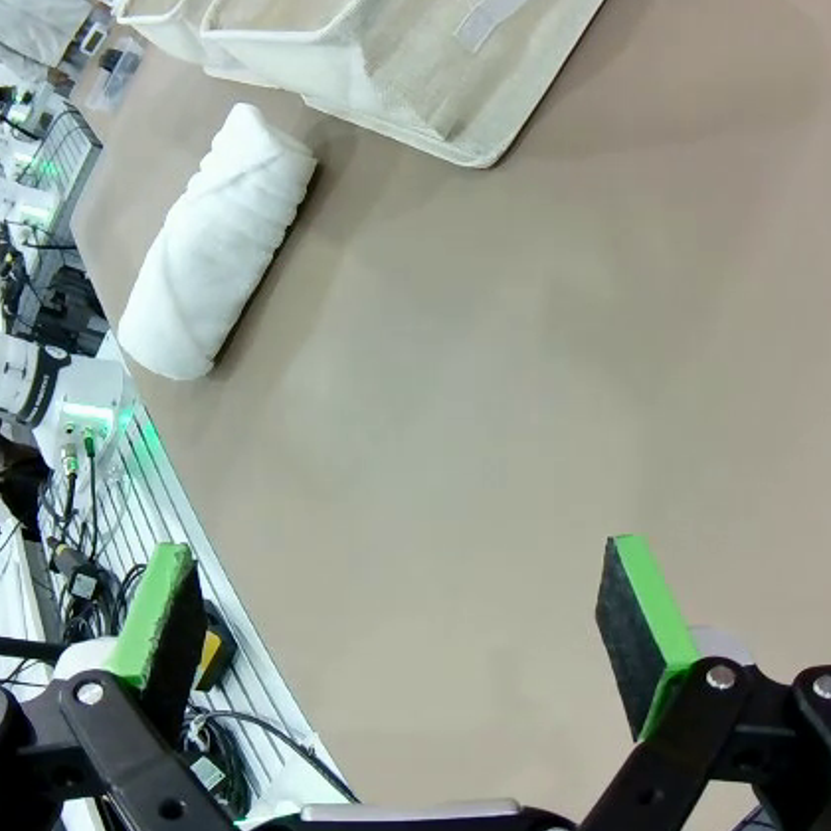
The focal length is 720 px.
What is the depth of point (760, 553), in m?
0.250
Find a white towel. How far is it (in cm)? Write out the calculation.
Location: (206, 262)
Edges: (167, 218), (262, 272)
Span in pixels = √((262 - 167)² + (272 - 218)²) = 109 px
Actual span ≈ 8.5 cm
Depth = focal length × actual span / span in pixels = 720 × 8.5 / 109 = 56.1 cm
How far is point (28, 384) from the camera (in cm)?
94.3
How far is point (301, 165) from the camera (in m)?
0.512
